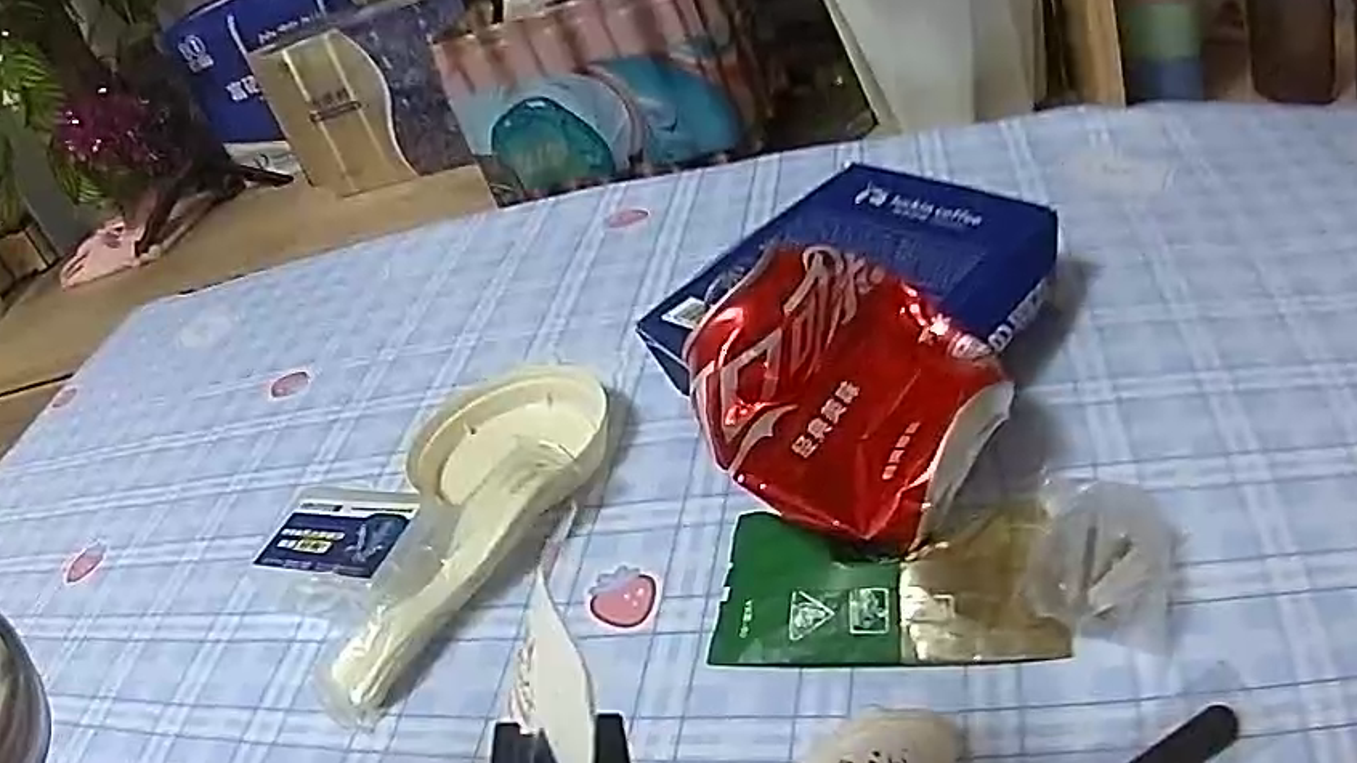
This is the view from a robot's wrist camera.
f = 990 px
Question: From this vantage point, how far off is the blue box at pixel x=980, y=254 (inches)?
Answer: 14

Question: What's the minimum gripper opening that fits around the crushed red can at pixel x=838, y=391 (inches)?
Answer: 4

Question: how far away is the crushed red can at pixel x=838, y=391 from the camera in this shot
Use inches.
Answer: 13

